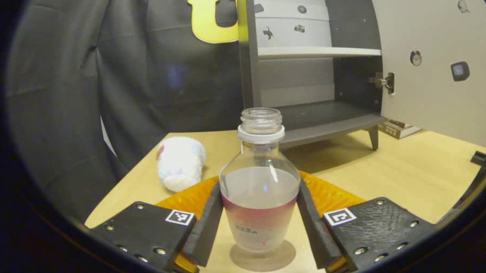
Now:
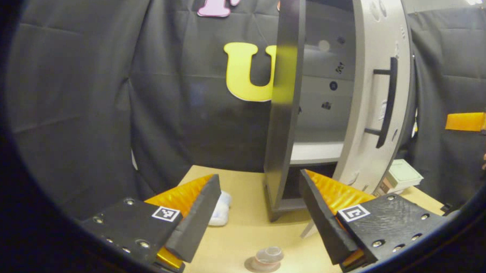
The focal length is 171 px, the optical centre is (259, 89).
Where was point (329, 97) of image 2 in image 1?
[300, 20]
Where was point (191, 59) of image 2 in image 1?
[156, 15]
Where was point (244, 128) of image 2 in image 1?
[216, 76]
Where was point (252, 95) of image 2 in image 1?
[219, 36]
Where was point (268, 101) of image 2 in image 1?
[236, 41]
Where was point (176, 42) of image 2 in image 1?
[142, 5]
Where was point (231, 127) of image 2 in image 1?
[202, 77]
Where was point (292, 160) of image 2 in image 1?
[262, 49]
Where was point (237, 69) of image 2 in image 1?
[202, 16]
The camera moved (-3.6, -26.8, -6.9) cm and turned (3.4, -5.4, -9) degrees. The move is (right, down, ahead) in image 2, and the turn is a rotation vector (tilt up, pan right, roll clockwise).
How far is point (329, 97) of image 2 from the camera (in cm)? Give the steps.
In image 1: (300, 20)
Lens distortion: too large to triangulate
Depth ≈ 67.3 cm
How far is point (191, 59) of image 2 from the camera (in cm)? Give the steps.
In image 1: (156, 15)
Lens distortion: too large to triangulate
Depth ≈ 79.3 cm
